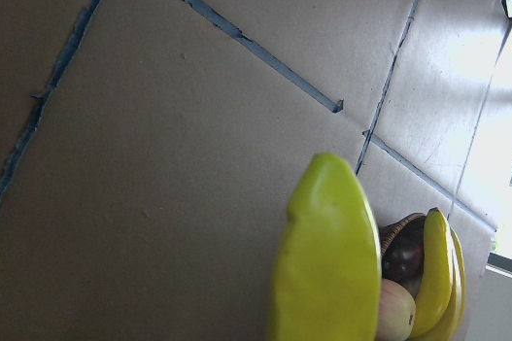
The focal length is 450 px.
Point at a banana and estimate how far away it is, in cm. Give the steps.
Position in the image: (436, 287)
Endpoints: (423, 273), (452, 276)
Size in pixels = √((452 - 423)² + (276 - 273)²) = 29 px
Real size ≈ 3.8 cm
Distance = focal length · real size / size in pixels = 450 · 3.8 / 29 = 59.0 cm
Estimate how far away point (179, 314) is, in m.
0.390
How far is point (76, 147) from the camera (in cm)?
29.7
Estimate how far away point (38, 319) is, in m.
0.296
